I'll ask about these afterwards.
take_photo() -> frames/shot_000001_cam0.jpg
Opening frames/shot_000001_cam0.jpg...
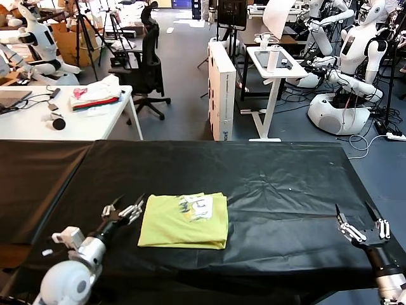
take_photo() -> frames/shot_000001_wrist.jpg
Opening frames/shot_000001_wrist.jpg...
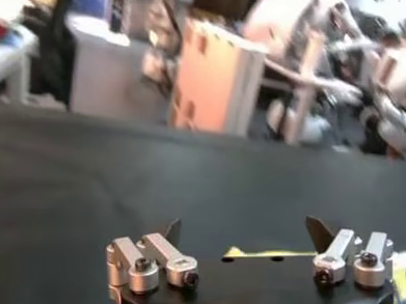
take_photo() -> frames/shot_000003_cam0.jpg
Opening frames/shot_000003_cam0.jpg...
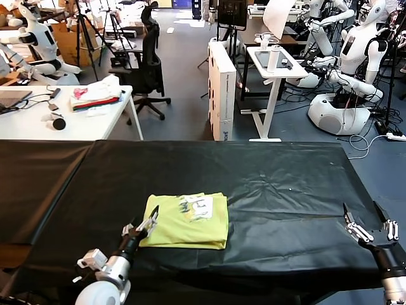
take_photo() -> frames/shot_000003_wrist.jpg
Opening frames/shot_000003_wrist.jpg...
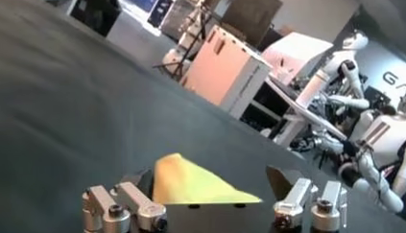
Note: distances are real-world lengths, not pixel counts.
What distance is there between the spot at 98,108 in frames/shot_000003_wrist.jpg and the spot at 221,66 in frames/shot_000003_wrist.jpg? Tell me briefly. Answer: roughly 115 centimeters
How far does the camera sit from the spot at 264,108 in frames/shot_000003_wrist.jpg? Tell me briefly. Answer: About 397 centimeters.
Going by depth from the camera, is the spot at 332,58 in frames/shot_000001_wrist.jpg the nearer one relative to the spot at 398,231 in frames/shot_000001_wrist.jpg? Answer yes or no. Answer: No.
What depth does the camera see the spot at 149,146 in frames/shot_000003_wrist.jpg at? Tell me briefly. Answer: Estimated at 34 centimeters.
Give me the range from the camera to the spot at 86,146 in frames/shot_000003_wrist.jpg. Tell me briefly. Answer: 27 centimeters.
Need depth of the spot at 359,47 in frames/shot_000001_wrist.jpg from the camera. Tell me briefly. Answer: About 272 centimeters.
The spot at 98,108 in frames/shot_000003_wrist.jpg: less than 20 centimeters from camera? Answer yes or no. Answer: No.
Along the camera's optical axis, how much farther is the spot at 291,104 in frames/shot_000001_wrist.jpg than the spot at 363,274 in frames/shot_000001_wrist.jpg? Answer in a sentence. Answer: My estimate is 239 centimeters.
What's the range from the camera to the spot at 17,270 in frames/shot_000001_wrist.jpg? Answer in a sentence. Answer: The spot at 17,270 in frames/shot_000001_wrist.jpg sits about 27 centimeters away.
